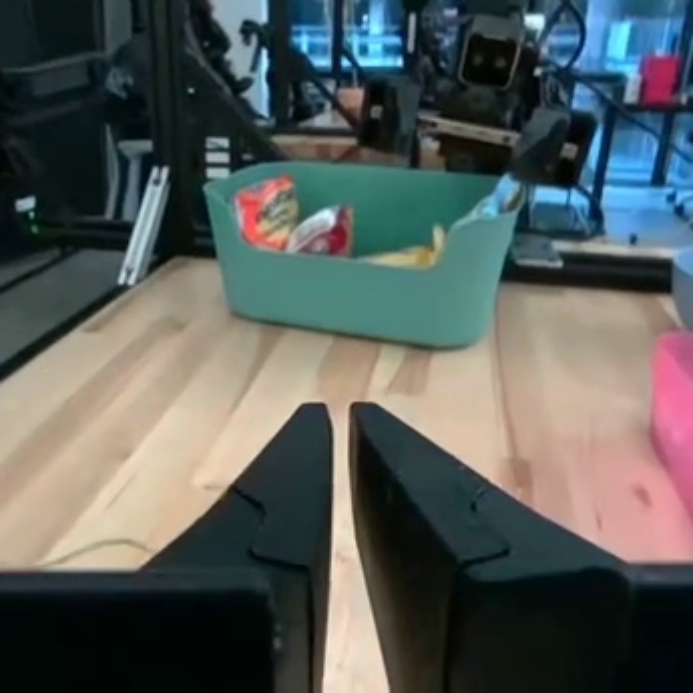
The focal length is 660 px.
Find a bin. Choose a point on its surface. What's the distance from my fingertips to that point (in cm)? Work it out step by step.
Where the fingertips would meet: at (351, 438), depth ~ 10.9 cm
Bin: at (364, 272), depth ~ 54.5 cm
Ahead = object depth - fingertip depth = 54.5 - 10.9 = 43.6 cm
Right of the fingertips ~ 5.3 cm
Down from the fingertips ~ -6.4 cm
Distance = sqrt(ahead**2 + right**2 + down**2) = sqrt(43.6**2 + 5.3**2 + (-6.4)**2) = 44.4 cm
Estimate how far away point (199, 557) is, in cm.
6.1
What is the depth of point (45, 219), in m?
0.89
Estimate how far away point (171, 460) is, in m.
0.41
